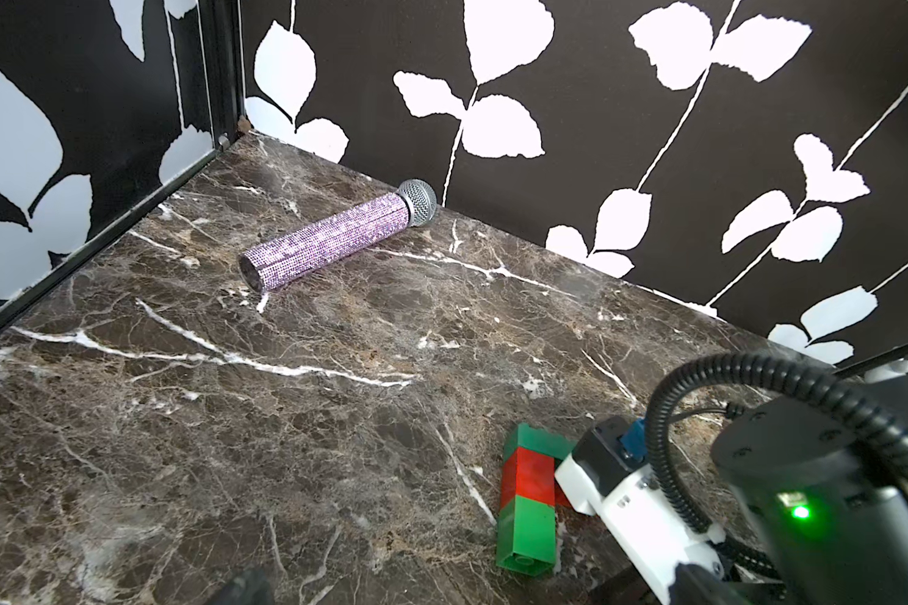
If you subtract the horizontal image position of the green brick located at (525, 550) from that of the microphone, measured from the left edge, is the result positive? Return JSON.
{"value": "no"}

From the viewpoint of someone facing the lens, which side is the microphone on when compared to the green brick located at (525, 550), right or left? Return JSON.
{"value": "right"}

